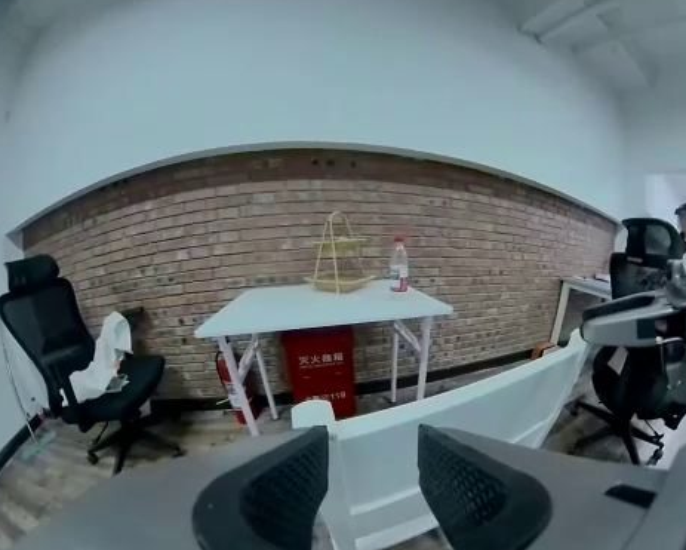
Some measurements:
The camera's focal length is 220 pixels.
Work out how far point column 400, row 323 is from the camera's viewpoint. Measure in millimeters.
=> 1037 millimeters.
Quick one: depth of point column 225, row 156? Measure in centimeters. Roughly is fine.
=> About 106 centimeters from the camera.
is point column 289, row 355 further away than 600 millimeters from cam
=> Yes.
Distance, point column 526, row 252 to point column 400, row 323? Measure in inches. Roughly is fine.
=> Looks like 46 inches.
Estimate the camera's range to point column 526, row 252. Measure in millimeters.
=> Estimated at 1334 millimeters.
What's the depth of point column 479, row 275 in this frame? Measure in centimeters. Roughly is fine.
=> Around 131 centimeters.
